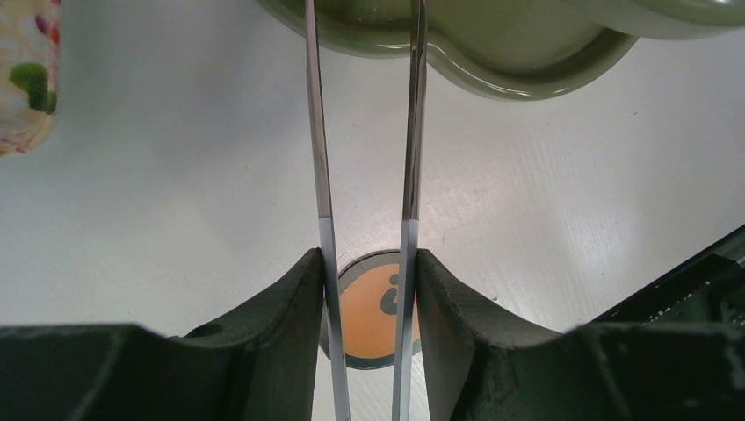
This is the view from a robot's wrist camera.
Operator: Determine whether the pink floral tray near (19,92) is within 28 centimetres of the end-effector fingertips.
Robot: yes
